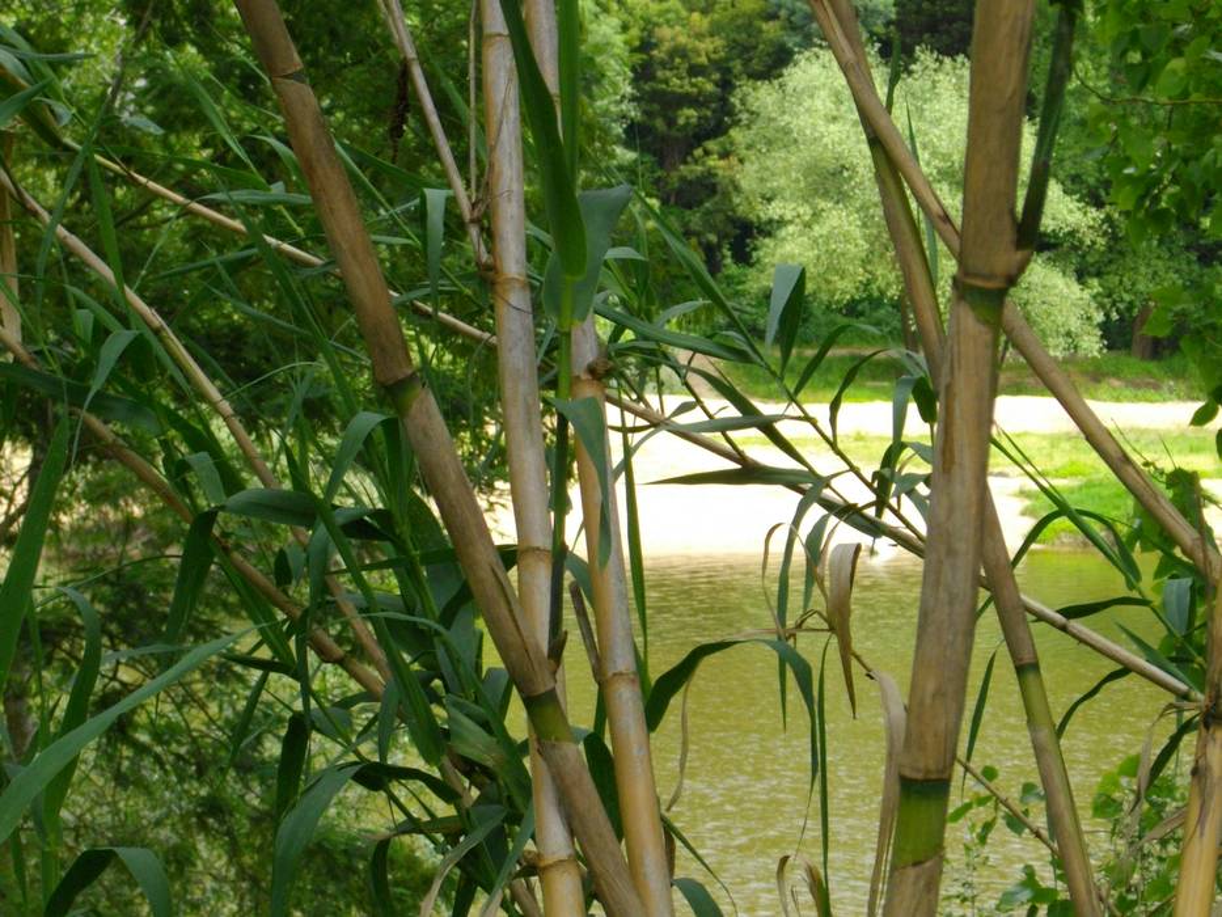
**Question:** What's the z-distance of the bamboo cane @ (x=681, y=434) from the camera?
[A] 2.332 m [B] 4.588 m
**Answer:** [A]

